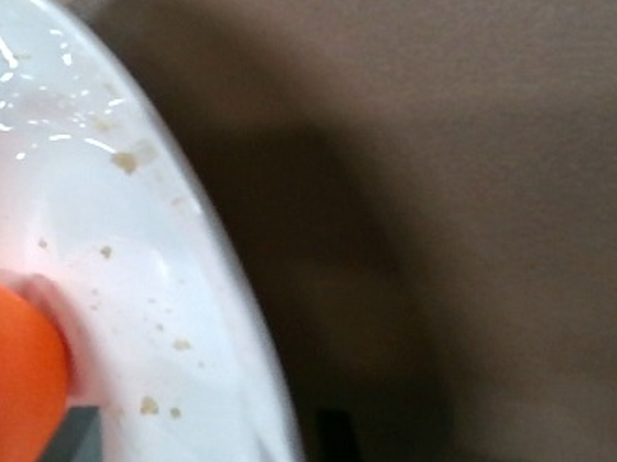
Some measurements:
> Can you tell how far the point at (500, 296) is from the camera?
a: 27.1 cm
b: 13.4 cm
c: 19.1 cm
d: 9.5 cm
b
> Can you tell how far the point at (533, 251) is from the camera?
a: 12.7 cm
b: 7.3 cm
a
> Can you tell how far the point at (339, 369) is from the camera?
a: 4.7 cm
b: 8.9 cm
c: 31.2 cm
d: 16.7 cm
d
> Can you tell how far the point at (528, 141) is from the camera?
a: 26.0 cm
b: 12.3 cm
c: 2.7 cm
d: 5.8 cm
b
